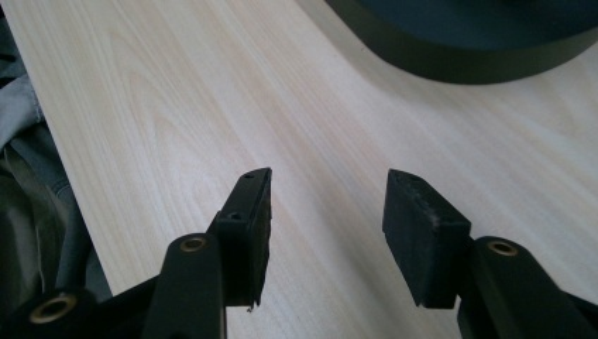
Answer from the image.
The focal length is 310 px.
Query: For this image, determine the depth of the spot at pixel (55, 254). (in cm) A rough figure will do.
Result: about 28 cm
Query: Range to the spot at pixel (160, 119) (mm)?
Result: about 190 mm
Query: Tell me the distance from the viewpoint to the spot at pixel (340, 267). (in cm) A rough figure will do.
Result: about 15 cm
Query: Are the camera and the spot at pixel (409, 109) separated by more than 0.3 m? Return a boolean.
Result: false
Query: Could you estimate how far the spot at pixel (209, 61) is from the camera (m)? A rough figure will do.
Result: about 0.19 m
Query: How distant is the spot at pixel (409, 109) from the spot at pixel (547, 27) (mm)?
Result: about 77 mm
